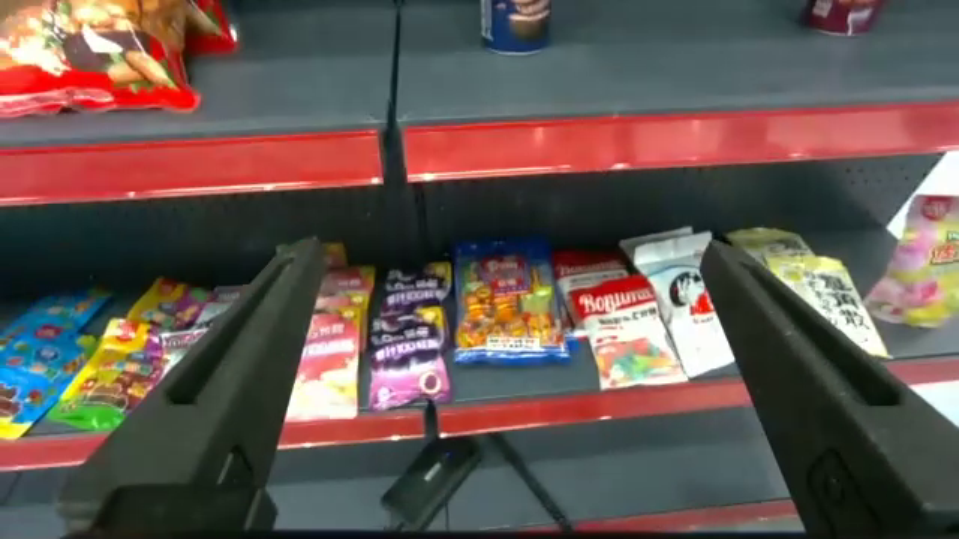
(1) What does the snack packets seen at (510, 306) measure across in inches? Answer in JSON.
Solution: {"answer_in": 5.7}
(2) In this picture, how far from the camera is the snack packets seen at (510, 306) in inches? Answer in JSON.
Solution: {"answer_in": 28.4}
